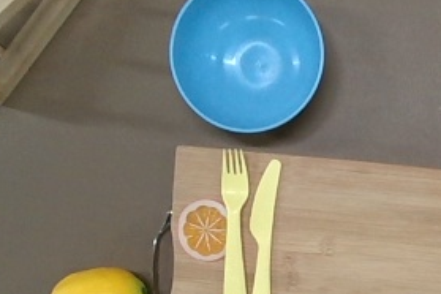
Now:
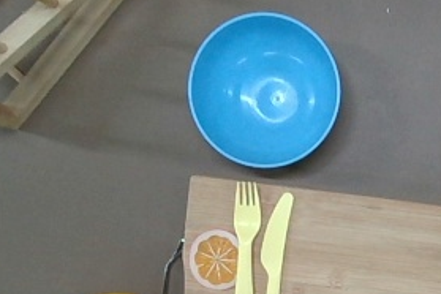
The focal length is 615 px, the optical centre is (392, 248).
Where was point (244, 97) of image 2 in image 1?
[227, 62]
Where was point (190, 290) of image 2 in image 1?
[180, 262]
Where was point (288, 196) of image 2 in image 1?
[275, 164]
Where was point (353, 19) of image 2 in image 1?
out of view
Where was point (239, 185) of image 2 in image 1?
[225, 154]
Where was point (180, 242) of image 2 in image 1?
[169, 214]
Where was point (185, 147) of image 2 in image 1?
[170, 118]
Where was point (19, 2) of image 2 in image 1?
out of view
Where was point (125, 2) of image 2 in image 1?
out of view
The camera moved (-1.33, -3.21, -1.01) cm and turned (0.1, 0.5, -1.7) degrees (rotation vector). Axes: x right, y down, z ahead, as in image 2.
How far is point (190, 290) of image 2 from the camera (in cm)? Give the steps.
In image 1: (180, 262)
Lens distortion: small
Corrected for the turn = (180, 262) rotated by (-0.1, -0.5, 1.7) degrees = (174, 257)
Parallax in y = 257 - 290 = -33 px
Pixels from centre = 257 - 248 = 9 px
Depth = (focal length * move down - pixels from centre * move ahead) / parallax = (615 * (-3.21) - 9 * (-1.01)) / (-33) = (-1974.15 - (-9.09)) / (-33) = -1965.06 / (-33) = 59.5 cm
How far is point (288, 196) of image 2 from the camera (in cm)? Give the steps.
In image 1: (275, 164)
Lens distortion: small
Corrected for the turn = (275, 164) rotated by (-0.1, -0.5, 1.7) degrees = (272, 161)
Parallax in y = 161 - 196 = -35 px
Pixels from centre = 161 - 248 = -87 px
Depth = (focal length * move down - pixels from centre * move ahead) / parallax = (615 * (-3.21) - (-87) * (-1.01)) / (-35) = (-1974.15 - 87.87) / (-35) = -2062.02 / (-35) = 58.9 cm
